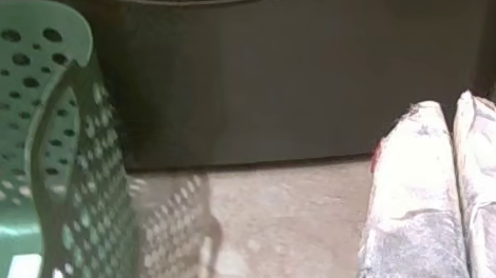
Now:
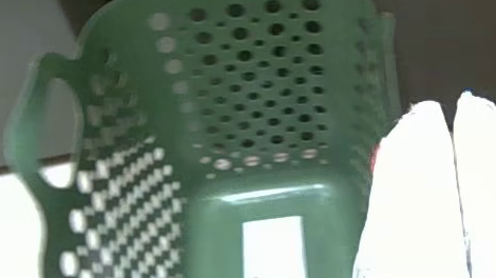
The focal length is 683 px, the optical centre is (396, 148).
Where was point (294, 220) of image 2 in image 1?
hidden
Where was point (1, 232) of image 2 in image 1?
out of view
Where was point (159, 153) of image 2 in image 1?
out of view
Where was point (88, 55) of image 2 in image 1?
out of view
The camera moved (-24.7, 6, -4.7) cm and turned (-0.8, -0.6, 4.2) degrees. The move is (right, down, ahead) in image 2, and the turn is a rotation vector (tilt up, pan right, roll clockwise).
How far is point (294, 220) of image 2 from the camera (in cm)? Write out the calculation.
In image 1: hidden, so can't triangulate
Depth by eye ≈ 87.4 cm
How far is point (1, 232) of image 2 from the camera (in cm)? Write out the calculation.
In image 1: out of view, so can't triangulate
Depth by eye ≈ 86.3 cm
